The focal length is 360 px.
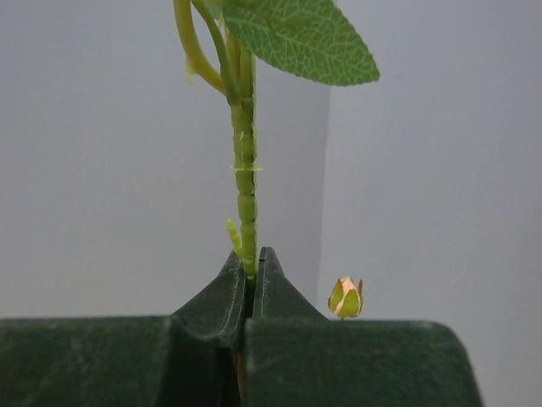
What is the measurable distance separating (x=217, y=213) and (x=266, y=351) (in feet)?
1.564

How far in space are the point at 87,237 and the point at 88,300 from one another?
0.080 meters

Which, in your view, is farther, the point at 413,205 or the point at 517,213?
the point at 413,205

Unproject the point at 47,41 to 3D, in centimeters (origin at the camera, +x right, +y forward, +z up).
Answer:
(-25.4, 40.1, 18.4)

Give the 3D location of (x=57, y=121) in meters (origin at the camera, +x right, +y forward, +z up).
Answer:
(-0.246, 0.406, 0.095)

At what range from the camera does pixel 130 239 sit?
45.2cm

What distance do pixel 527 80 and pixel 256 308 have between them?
1.266 ft

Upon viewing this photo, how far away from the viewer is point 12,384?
30 millimetres

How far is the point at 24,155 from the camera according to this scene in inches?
15.58

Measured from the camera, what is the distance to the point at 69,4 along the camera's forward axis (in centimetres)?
40.3

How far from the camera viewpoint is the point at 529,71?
33.9 centimetres

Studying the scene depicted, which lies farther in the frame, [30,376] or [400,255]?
[400,255]

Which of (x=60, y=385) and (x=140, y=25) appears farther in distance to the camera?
(x=140, y=25)

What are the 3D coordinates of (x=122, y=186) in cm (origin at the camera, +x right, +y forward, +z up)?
(-18.4, 44.0, 2.1)

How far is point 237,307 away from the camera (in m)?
0.085

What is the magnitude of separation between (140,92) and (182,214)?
0.163 meters

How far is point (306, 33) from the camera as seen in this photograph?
82mm

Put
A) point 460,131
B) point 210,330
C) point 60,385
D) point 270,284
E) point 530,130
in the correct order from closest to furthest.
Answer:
point 60,385 → point 210,330 → point 270,284 → point 530,130 → point 460,131

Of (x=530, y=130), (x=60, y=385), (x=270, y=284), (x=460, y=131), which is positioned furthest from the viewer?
(x=460, y=131)

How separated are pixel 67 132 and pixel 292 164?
30.2 centimetres

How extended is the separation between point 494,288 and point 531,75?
21.5 cm

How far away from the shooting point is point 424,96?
41.9cm

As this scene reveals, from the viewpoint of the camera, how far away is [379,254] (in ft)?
1.633
